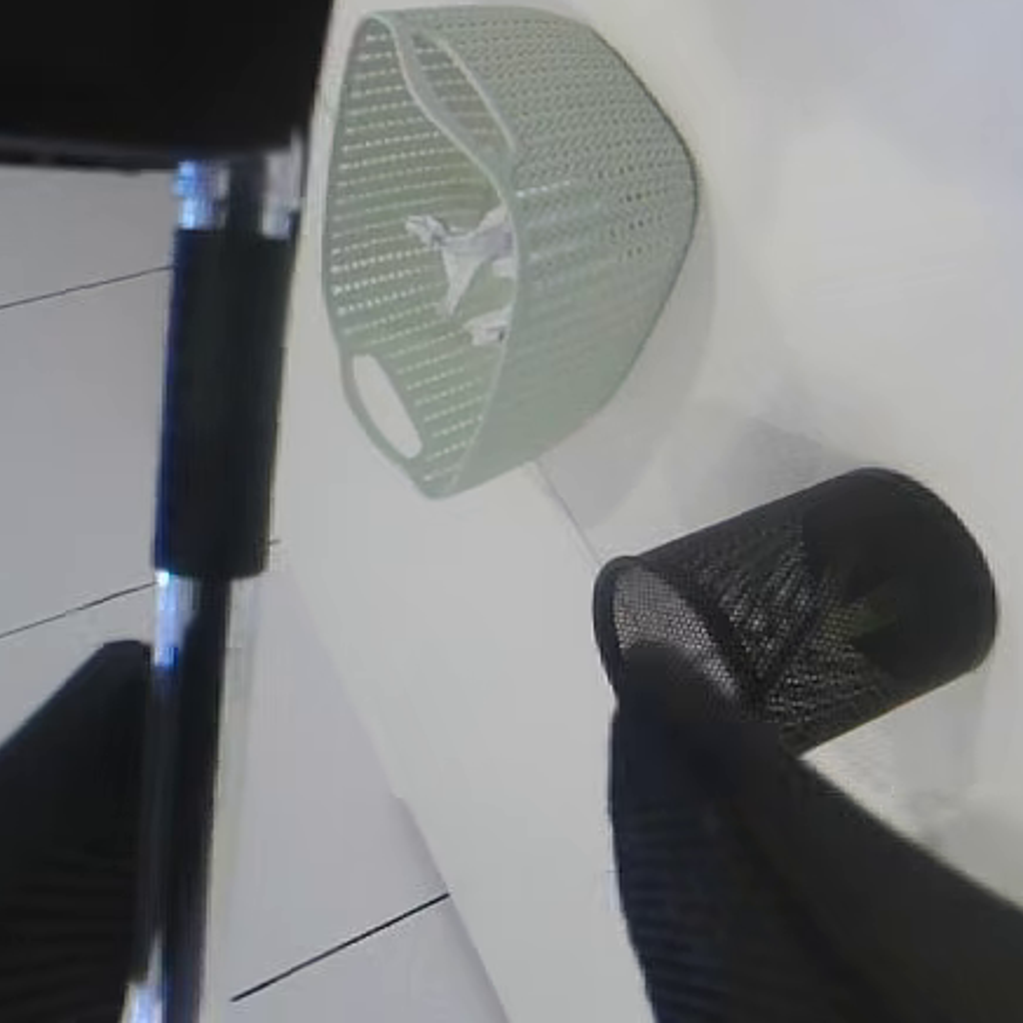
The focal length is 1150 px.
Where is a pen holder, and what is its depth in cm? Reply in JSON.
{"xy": [813, 604], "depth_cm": 36.1}
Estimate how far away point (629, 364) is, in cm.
51.7
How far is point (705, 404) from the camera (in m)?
0.482
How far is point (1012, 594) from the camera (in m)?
0.366
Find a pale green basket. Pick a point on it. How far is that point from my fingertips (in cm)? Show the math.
Where the fingertips would meet: pixel (388, 726), depth ≈ 12.0 cm
Pale green basket: pixel (554, 158), depth ≈ 41.4 cm
Forward = object depth - fingertip depth = 41.4 - 12.0 = 29.4 cm
Right of the fingertips ≈ 6.5 cm
Down from the fingertips ≈ -12.6 cm
Straight-line distance = √(forward² + right² + down²) = √(29.4² + 6.5² + (-12.6)²) = 32.6 cm
